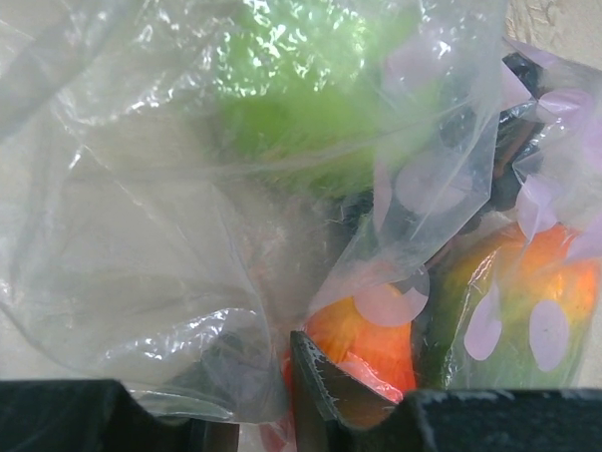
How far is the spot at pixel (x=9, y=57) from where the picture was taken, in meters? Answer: 0.161 m
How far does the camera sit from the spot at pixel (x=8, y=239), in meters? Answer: 0.161 m
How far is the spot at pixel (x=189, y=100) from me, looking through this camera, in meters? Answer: 0.179 m
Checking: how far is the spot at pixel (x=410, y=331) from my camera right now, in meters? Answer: 0.147 m
